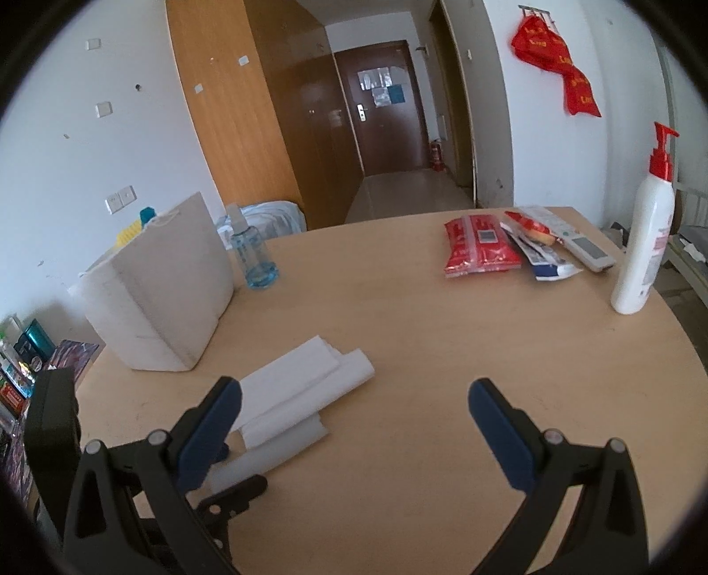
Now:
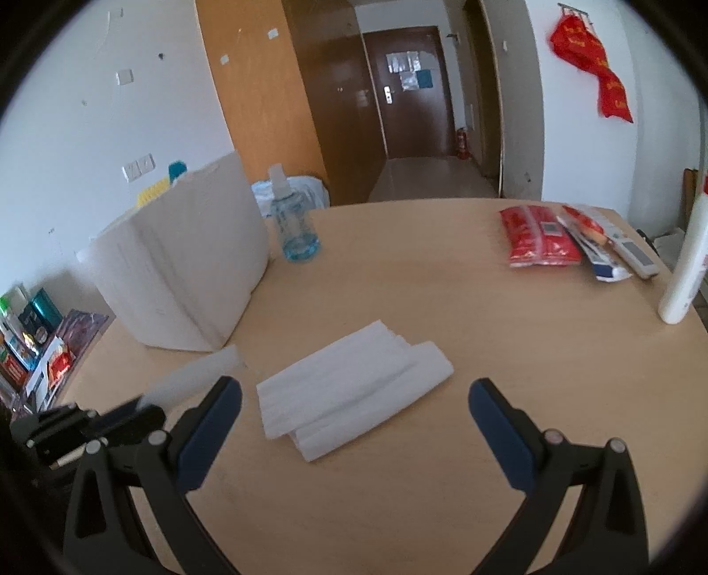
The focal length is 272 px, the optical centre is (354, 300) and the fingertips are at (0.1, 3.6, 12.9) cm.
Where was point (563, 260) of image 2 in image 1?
[500, 265]
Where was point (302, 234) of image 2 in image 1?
[260, 264]
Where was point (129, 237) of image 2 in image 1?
[111, 276]
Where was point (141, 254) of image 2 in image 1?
[122, 289]
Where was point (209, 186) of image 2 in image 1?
[175, 229]
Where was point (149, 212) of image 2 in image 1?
[125, 254]
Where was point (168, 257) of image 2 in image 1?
[143, 292]
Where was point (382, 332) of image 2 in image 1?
[319, 344]
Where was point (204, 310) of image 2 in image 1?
[177, 335]
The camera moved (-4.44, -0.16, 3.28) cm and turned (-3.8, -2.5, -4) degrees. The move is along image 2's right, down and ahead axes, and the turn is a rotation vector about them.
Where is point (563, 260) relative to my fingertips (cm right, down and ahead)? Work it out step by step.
In image 1: (500, 265)
Lens distortion: too large to triangulate
Depth by eye: about 21.8 cm
Right of the camera: about 21.6 cm
Down from the camera: about -4.2 cm
From the fingertips = (right, down, depth) - fingertips = (21.6, -4.2, 21.8) - (0.1, 3.6, 12.9) = (21.5, -7.8, 8.9) cm
Between the fingers? no
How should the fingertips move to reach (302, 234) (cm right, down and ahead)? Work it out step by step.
In image 1: (260, 264)
Lens distortion: too large to triangulate
Depth by eye: about 32.1 cm
Right of the camera: about -6.4 cm
Down from the camera: about -8.1 cm
From the fingertips = (right, down, depth) - fingertips = (-6.4, -8.1, 32.1) - (0.1, 3.6, 12.9) = (-6.5, -11.7, 19.2) cm
Between the fingers? no
